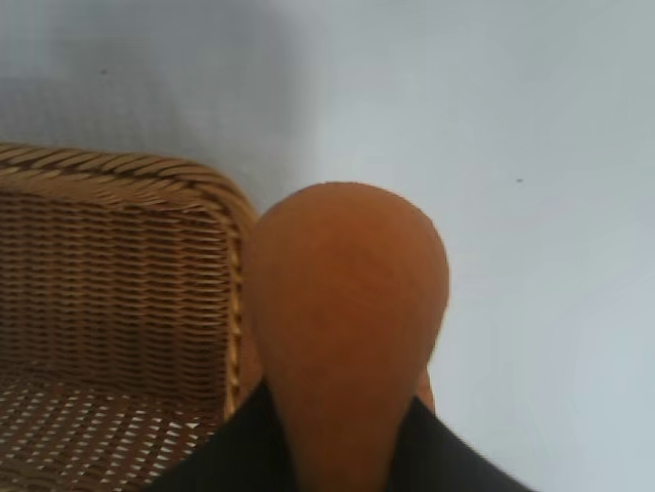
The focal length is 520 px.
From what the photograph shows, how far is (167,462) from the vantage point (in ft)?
0.943

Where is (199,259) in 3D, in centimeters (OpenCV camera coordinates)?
(-7.8, 1.5, 31.1)

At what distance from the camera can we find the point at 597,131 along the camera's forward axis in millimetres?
267

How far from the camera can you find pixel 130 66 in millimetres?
307

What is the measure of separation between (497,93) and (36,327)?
31.3 cm

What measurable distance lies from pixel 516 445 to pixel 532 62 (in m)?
0.206

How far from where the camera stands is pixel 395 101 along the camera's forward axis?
28.3cm

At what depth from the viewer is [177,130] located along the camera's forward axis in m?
0.307

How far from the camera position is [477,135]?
0.278 metres

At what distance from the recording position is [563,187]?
0.273 metres

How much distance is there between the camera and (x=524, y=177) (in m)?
0.276

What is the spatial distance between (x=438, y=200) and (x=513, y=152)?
45mm

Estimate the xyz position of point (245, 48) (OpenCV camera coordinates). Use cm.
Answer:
(-4.8, -10.4, 29.5)

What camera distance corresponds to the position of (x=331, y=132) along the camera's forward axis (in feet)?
0.956

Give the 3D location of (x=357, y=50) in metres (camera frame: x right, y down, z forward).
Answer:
(0.014, -0.099, 0.284)

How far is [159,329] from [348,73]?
18.9cm

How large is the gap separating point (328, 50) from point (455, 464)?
0.253 metres

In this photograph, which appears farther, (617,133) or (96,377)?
(96,377)

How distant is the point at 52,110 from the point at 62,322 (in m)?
0.132

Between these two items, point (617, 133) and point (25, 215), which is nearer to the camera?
point (617, 133)
